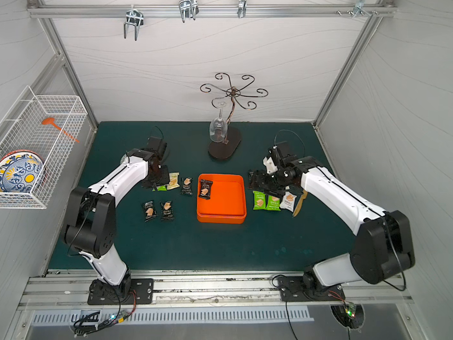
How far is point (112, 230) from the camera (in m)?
0.50
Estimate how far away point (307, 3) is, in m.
0.82
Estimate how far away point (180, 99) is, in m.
1.16
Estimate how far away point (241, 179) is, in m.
0.96
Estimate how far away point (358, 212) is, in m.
0.47
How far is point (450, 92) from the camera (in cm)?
61.9
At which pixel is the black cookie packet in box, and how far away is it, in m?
(150, 213), 0.904 m
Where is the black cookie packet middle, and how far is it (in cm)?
(167, 215), 90.3 cm
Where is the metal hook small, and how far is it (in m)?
(242, 8), 0.805 m
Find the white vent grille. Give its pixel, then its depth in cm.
(40, 317), 70.9 cm
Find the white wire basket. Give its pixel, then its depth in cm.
(20, 165), 63.4 cm
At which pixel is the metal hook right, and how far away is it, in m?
(358, 9), 0.781 m
